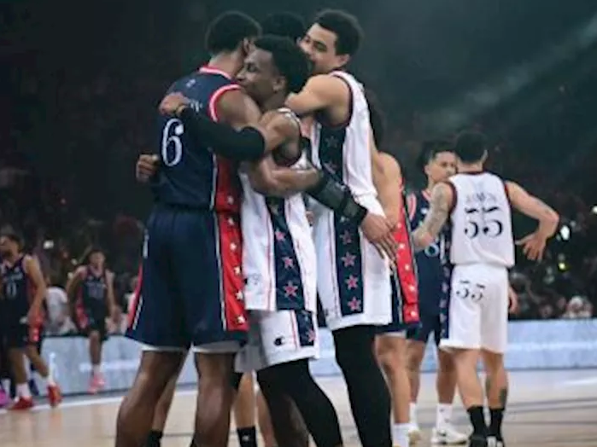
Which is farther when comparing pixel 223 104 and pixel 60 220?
pixel 60 220

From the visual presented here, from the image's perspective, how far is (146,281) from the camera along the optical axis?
496 cm

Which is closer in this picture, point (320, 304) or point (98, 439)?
point (320, 304)

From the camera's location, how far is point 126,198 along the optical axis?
84.0ft

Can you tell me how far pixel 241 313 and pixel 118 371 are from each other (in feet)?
45.3

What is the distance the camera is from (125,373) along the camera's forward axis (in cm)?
1848

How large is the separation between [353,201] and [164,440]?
4.18m

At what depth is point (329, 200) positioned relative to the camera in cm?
511

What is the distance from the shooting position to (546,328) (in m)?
20.2

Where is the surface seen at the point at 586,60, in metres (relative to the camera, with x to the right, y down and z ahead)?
(6.16, -3.50, 30.41)

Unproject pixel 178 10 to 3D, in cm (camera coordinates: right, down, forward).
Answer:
(-215, -380, 2543)

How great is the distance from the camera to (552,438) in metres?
8.17

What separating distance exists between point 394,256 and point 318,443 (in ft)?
2.70

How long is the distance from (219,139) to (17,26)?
67.8ft

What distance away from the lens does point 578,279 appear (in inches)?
968

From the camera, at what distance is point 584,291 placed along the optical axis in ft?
79.2

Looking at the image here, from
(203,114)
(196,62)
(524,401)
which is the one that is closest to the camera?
(203,114)

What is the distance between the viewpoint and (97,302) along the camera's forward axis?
56.4 feet

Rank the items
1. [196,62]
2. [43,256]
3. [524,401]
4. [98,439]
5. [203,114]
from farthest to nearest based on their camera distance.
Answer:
[196,62] → [43,256] → [524,401] → [98,439] → [203,114]

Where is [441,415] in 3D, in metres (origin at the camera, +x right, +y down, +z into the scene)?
(0.85, 1.14, 8.42)

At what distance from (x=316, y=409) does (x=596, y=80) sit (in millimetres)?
26622

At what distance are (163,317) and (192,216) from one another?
367mm
